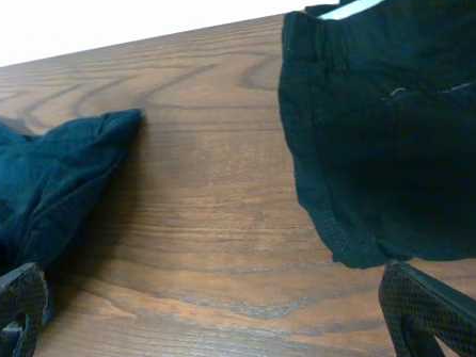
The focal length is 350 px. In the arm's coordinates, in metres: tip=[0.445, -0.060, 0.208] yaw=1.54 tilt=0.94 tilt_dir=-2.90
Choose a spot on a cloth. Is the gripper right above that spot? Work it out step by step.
Cloth: at (418, 79)
Where the gripper would land: (305, 320)
Error right in the image ≈ 0.116 m
Error up in the image ≈ 0.174 m
Image right, in the arm's axes = (cos(yaw), sin(yaw)) = (cos(1.54), sin(1.54)) = (0.031, 1.000)
Image up, in the arm's axes = (-sin(yaw), cos(yaw)) = (-1.000, 0.031)
Move = error right × image right + error up × image up = 0.116 × (0.031, 1.000) + 0.174 × (-1.000, 0.031) = (-0.170, 0.121) m
Target = tip + move = (0.445, -0.060) + (-0.170, 0.121) = (0.275, 0.061) m
Length of the move = √((-0.170)² + 0.121²) = 0.209 m
Lined up (within 0.02 m)? 0.209 ≥ 0.02, so no
